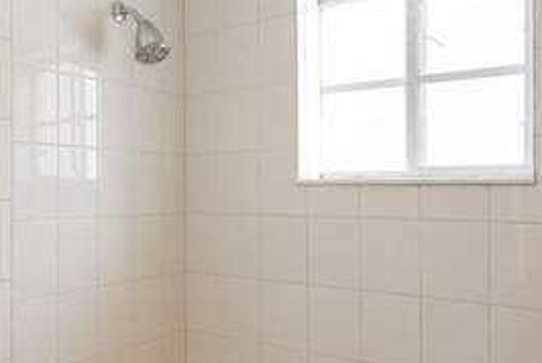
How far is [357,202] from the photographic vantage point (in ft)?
6.03

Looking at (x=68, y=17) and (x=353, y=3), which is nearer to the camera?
(x=68, y=17)

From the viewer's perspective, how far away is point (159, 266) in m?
2.02

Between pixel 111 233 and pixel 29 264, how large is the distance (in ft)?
1.07

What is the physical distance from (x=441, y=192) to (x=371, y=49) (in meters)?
0.51

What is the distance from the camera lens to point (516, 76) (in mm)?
1785

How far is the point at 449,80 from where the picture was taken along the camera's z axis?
1.88m

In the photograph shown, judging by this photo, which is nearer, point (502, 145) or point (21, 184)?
point (21, 184)

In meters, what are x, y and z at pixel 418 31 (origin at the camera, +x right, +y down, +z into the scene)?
(0.41, -0.44, 1.91)

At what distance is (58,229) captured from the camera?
1.61 m

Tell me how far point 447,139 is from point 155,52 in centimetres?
87

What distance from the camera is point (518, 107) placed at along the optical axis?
179 cm

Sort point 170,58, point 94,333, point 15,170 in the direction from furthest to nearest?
point 170,58, point 94,333, point 15,170

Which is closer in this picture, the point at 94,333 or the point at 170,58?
the point at 94,333

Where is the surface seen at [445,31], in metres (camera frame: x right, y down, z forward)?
(0.47, -0.43, 1.88)

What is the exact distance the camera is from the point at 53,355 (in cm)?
160

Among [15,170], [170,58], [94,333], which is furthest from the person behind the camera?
[170,58]

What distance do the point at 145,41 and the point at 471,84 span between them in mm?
913

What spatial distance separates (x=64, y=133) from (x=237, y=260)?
29.0 inches

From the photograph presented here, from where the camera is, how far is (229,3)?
2025mm

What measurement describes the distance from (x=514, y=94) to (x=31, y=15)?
1.30 m

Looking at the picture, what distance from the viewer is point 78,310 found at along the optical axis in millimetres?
1679

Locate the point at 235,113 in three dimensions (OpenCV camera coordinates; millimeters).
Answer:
(-130, -228, 2025)
